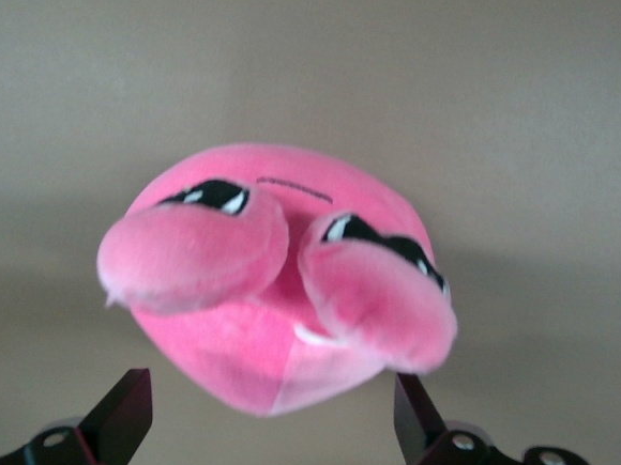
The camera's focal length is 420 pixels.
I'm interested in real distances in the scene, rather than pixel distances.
Straight-line distance, the point at (511, 148) to the point at (14, 381): 424 mm.
Going straight from the point at (288, 105) to the point at (213, 202) covers 178 mm.
Relative to the camera, the point at (288, 105) sits at a depth of 295 mm.
The point at (529, 439) appears at a camera distance of 330 mm.
The picture puts the point at (511, 148) at a depth of 298 mm.
The Euclidean distance from the point at (39, 159) to the point at (162, 173) measures 93 mm.
